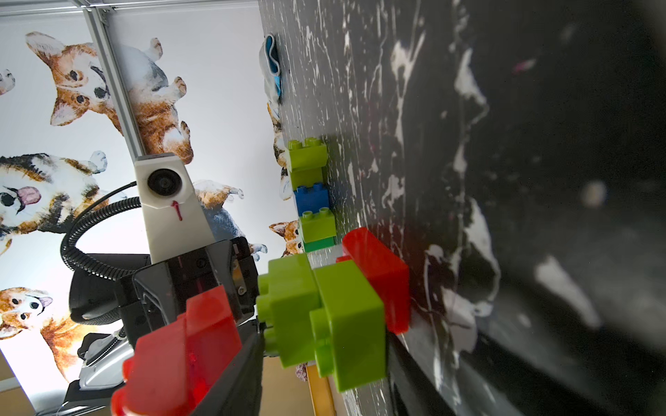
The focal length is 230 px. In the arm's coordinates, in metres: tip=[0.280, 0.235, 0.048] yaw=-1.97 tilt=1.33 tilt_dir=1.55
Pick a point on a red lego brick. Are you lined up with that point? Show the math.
Red lego brick: at (385, 270)
Spot straight below the gripper: (324, 344)
Gap right in the picture ~ -0.014 m (as if seen from straight overhead; perspective puts the point's pixel right of the landing spot)
Gap up in the picture ~ 0.019 m
Picture right, in the arm's axes = (cos(yaw), sin(yaw)) = (cos(-1.97), sin(-1.97)) = (-0.389, -0.921)
Picture up, in the arm's axes = (-sin(yaw), cos(yaw)) = (0.921, -0.389)
Move = gap right * picture right + gap up * picture up = -0.014 * (-0.389, -0.921) + 0.019 * (0.921, -0.389) = (0.023, 0.006) m
Goal = tip + move = (0.280, 0.235) + (0.023, 0.006) = (0.303, 0.241) m
Length of the move = sqrt(0.023**2 + 0.006**2) = 0.024 m
Lined up (within 0.02 m)? 0.024 >= 0.02, so no
